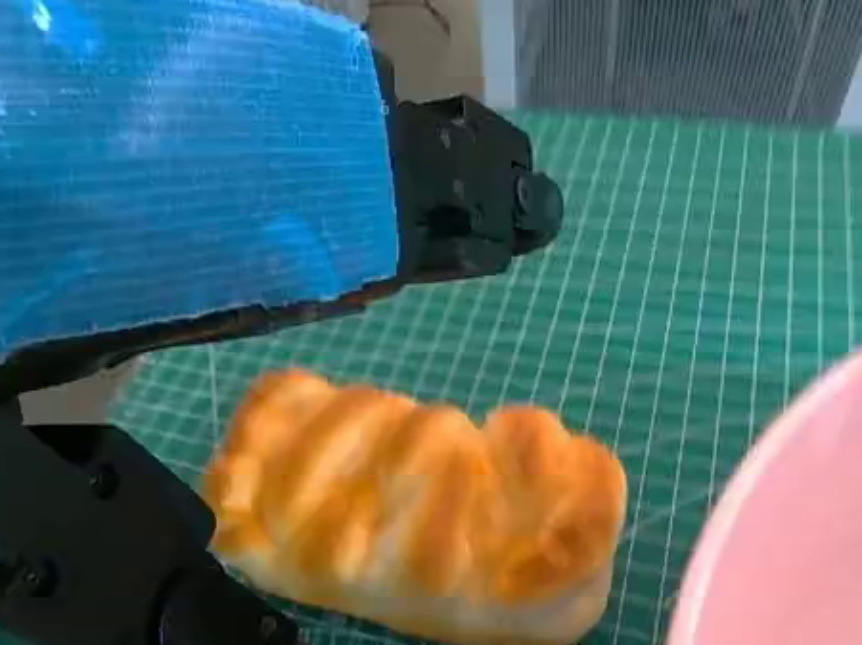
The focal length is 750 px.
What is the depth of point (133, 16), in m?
0.061
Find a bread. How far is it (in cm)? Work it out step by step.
Pixel: (362, 500)
Endpoints: (203, 480), (615, 543)
Size in pixels = √((615 - 203)² + (543 - 480)²) = 417 px
True size ≈ 10.7 cm
Distance = focal length · true size / size in pixels = 750 · 10.7 / 417 = 19.2 cm
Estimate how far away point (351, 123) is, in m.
0.081
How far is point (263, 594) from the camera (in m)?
0.214
